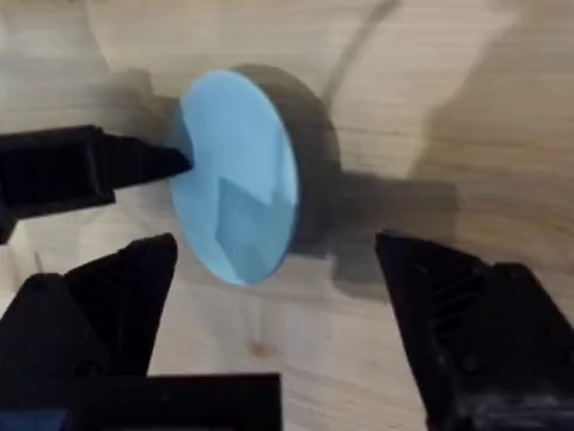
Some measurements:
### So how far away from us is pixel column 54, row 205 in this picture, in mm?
203 millimetres

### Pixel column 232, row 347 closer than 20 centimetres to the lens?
No

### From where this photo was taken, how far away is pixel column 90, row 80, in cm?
28.3 centimetres

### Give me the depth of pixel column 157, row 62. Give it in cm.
26.1 centimetres

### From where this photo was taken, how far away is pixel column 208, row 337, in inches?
12.1 inches

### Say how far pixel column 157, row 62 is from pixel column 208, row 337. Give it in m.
0.186 metres

